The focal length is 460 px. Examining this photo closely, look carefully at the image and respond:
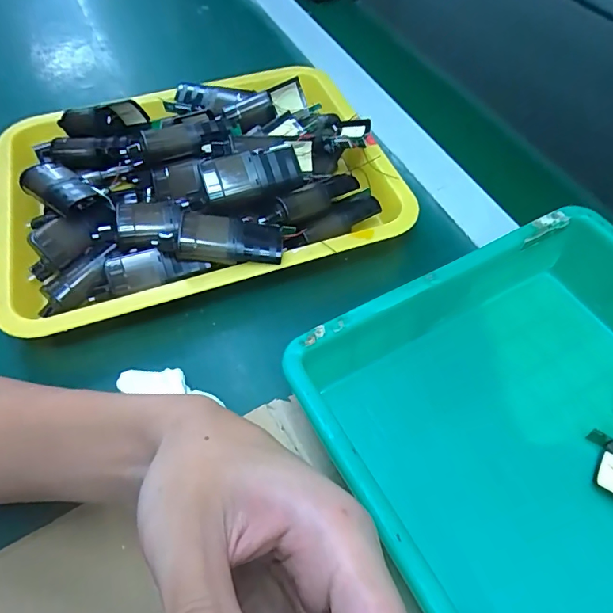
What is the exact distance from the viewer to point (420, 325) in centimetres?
32.1

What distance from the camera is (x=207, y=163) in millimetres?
360

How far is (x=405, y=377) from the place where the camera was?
31.8cm

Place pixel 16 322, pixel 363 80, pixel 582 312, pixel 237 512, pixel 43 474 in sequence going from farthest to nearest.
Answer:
pixel 363 80, pixel 582 312, pixel 16 322, pixel 43 474, pixel 237 512

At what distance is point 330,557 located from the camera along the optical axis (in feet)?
0.403

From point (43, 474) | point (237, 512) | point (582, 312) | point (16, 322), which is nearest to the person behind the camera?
point (237, 512)

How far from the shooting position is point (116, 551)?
26.1 cm

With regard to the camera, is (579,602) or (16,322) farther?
(16,322)

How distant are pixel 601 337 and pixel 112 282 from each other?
0.363m

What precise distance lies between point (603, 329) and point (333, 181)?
0.235 metres

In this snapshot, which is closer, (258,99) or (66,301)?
(66,301)

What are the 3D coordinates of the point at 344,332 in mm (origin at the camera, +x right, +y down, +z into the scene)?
(23, 15, 275)

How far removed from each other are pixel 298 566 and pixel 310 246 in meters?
0.252

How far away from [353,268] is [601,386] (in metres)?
0.200

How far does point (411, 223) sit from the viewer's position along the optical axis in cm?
36.6

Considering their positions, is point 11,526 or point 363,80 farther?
point 363,80

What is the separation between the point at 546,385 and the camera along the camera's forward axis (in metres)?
0.315

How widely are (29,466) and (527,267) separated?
34.2cm

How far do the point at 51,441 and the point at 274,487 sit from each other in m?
0.137

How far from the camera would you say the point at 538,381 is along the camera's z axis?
0.316 meters

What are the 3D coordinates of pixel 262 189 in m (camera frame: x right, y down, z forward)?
(-0.034, -0.090, 0.355)

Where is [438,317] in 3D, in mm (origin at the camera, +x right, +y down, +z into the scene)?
(93, 8, 325)

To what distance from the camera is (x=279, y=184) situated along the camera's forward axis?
0.358 m
